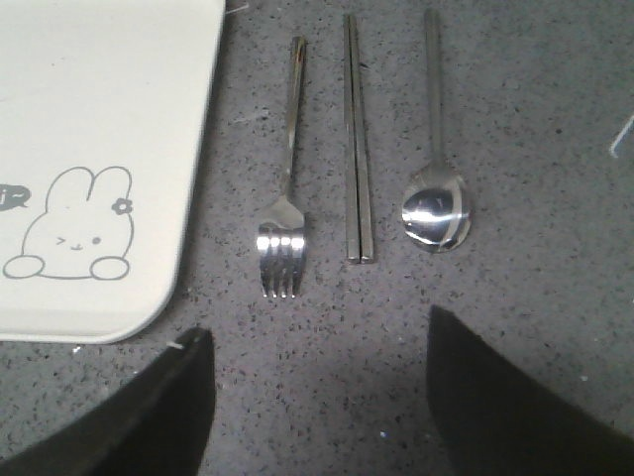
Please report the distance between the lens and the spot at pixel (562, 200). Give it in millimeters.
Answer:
About 266 millimeters.
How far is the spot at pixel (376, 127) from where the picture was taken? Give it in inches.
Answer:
Roughly 11.7 inches.
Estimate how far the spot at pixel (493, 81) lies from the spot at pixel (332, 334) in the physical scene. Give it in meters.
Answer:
They're about 0.191 meters apart.
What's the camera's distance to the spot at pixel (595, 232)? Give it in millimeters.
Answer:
Around 256 millimeters.
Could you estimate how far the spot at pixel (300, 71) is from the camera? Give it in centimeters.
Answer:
The depth is 31.8 centimeters.
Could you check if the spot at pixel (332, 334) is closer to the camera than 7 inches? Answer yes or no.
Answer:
No.
